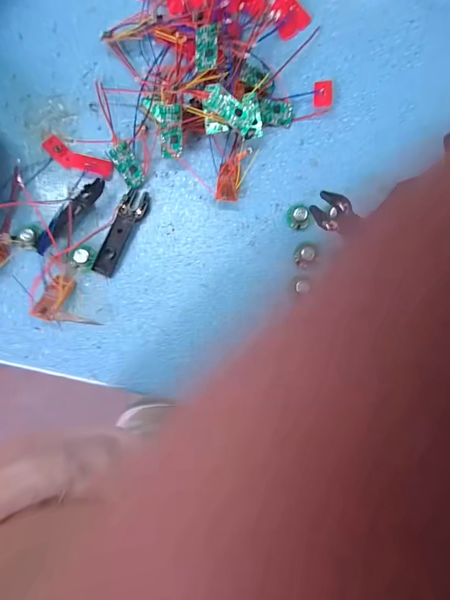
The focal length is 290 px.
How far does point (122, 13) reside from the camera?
13.16 inches

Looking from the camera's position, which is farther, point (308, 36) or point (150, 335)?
point (308, 36)

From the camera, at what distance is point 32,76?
1.062 ft

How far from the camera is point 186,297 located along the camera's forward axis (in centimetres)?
29.0

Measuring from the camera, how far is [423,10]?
1.045 feet

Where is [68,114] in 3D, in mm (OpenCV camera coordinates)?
(-169, -201, 319)

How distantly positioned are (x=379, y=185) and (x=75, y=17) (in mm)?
384

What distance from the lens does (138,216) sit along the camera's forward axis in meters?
0.30

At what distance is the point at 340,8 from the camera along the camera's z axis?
1.071 feet

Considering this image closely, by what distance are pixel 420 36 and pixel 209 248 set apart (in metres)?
0.32

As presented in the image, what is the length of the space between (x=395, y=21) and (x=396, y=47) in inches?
1.29

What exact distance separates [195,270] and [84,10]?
1.074ft

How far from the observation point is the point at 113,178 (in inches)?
12.10

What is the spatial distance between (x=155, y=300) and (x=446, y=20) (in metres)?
0.43

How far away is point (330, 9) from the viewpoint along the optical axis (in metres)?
0.33

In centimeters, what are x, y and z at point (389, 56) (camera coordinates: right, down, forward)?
(17.6, -26.0, 31.6)

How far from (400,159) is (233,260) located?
0.636 feet

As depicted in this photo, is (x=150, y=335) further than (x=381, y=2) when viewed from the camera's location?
No

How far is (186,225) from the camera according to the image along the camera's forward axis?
0.980ft

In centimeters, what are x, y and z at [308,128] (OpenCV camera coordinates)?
(8.7, -18.1, 31.0)
